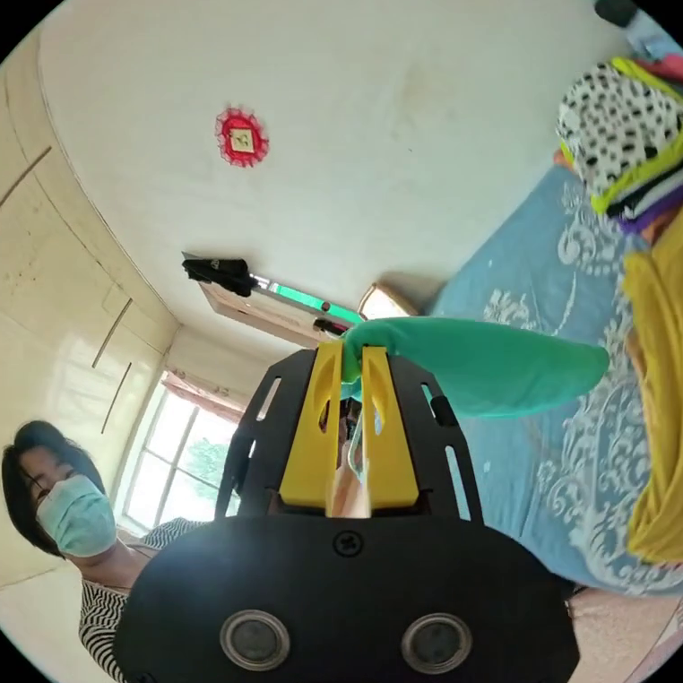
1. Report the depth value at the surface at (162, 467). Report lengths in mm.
about 3756 millimeters
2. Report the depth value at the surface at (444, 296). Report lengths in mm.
about 1406 millimeters
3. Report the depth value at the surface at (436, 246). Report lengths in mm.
about 1255 millimeters
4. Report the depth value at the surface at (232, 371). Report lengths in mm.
about 4325 millimeters
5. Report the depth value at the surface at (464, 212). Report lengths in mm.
about 1009 millimeters
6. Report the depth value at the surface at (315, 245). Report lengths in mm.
about 1565 millimeters
